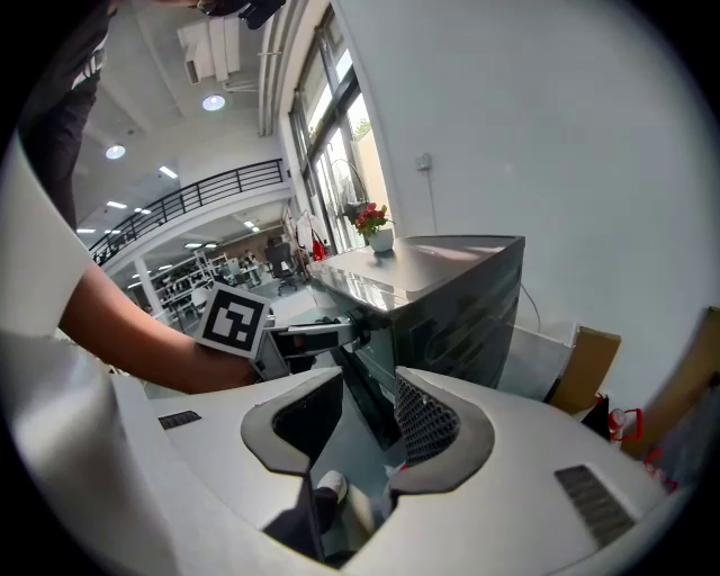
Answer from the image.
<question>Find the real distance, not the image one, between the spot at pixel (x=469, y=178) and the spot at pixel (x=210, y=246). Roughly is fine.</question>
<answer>22 ft</answer>
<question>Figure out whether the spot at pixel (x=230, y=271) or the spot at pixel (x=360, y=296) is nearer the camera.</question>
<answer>The spot at pixel (x=360, y=296)</answer>
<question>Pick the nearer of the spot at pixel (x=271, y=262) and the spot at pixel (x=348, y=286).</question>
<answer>The spot at pixel (x=348, y=286)</answer>
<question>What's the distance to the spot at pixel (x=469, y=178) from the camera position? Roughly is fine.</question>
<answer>2 ft</answer>
